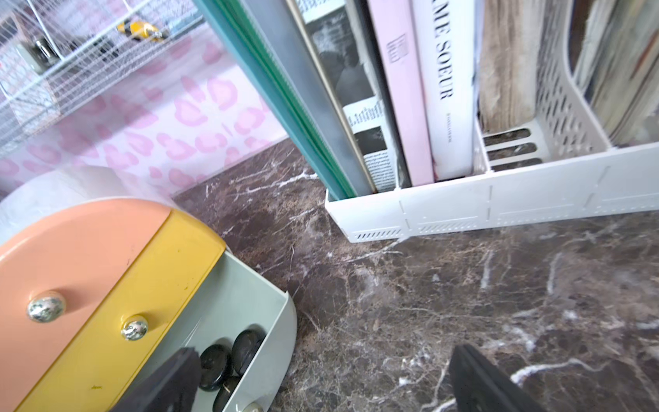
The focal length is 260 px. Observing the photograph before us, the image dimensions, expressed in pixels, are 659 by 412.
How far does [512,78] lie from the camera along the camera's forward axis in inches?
11.68

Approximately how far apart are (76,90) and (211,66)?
0.680 feet

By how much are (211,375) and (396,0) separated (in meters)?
0.38

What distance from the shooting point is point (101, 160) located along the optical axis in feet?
1.94

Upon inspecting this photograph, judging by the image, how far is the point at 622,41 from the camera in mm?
222

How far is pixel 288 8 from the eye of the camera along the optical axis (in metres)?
0.21

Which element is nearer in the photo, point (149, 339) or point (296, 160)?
point (149, 339)

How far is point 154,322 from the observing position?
0.899 ft

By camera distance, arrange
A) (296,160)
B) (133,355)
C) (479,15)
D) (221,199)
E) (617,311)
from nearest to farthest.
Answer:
(479,15)
(617,311)
(133,355)
(296,160)
(221,199)

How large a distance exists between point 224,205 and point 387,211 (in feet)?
1.21

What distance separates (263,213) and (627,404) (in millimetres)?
453

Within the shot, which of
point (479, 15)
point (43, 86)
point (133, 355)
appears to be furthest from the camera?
point (43, 86)

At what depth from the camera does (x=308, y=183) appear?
0.46 meters

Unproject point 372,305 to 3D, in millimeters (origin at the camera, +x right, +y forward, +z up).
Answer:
(50, 308, -110)

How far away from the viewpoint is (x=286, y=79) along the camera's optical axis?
0.20 meters

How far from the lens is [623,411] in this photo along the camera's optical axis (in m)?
0.20

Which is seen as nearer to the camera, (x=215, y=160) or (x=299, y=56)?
(x=299, y=56)

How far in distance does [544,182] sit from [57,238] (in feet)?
1.36

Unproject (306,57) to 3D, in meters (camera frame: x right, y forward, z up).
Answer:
(-0.020, 0.230, 0.120)

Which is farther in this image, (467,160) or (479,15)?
(467,160)

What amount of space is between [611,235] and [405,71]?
251 millimetres

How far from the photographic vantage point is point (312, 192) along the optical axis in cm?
44.7

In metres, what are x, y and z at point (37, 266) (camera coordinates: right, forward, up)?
(-0.235, 0.201, -0.045)
